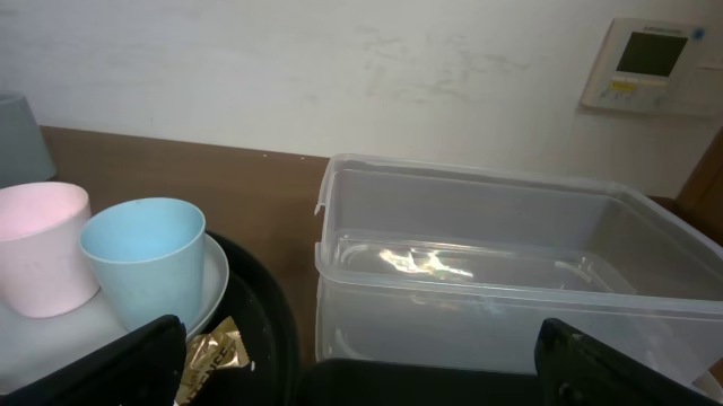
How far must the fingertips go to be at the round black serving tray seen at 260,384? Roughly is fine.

20 centimeters

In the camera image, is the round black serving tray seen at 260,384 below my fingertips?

Yes

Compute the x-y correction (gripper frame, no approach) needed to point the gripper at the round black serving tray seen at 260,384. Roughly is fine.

Left 7 centimeters and down 15 centimeters

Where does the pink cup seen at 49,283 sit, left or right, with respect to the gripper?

Left

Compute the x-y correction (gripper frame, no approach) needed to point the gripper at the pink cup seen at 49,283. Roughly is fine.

Left 22 centimeters and down 9 centimeters

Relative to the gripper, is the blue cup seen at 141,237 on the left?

Yes

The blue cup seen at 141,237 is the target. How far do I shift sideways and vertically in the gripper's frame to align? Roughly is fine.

Left 17 centimeters and down 7 centimeters

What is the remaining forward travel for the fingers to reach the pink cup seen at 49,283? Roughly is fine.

14 centimeters

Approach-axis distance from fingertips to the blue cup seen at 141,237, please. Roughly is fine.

17 centimeters

